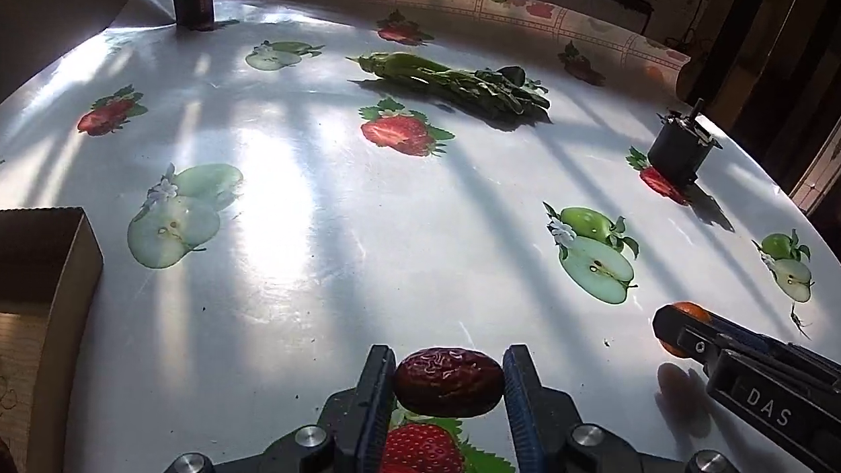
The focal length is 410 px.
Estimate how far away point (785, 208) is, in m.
0.374
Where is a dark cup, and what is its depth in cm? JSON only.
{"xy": [679, 148], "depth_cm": 37.2}
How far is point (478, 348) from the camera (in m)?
0.200
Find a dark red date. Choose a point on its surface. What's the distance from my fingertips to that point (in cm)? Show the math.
Where the fingertips would meet: at (448, 356), depth: about 13.1 cm
Dark red date: at (449, 381), depth: about 11.1 cm
Forward = object depth - fingertip depth = 11.1 - 13.1 = -2.0 cm
Right of the fingertips: about 0.0 cm
Down from the fingertips: about 0.2 cm
Distance = sqrt(forward^2 + right^2 + down^2) = sqrt((-2.0)^2 + 0.0^2 + 0.2^2) = 2.0 cm
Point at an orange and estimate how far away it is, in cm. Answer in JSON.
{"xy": [690, 312], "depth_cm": 18.8}
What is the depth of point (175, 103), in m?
0.284
